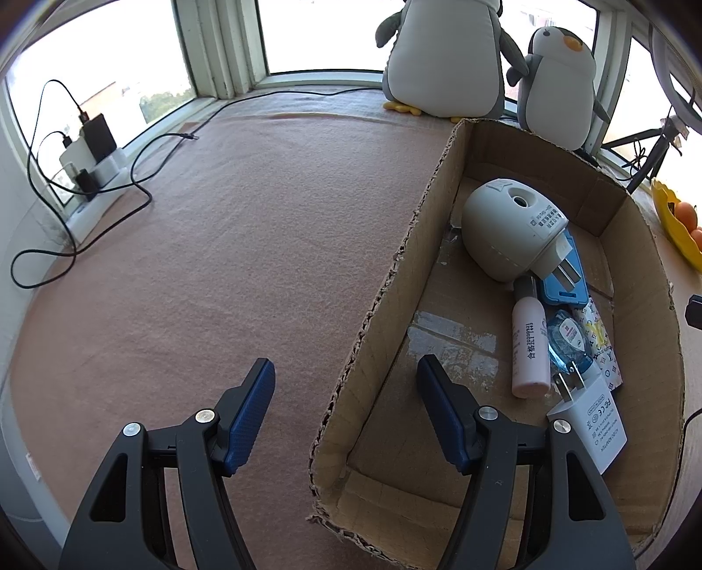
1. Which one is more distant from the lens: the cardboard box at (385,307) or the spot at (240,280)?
spot at (240,280)
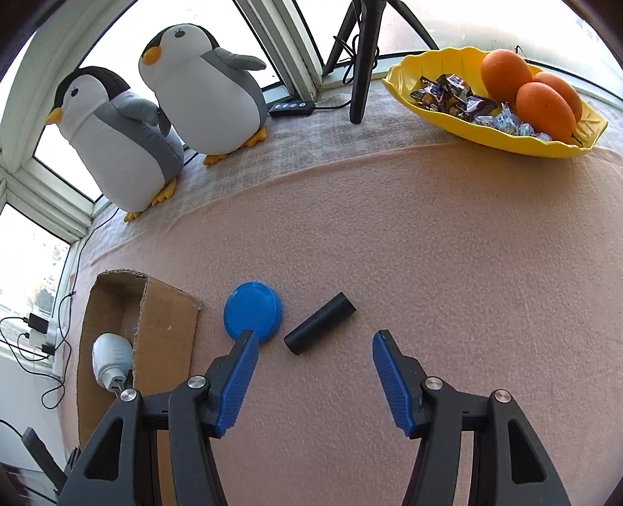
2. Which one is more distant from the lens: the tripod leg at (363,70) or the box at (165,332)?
tripod leg
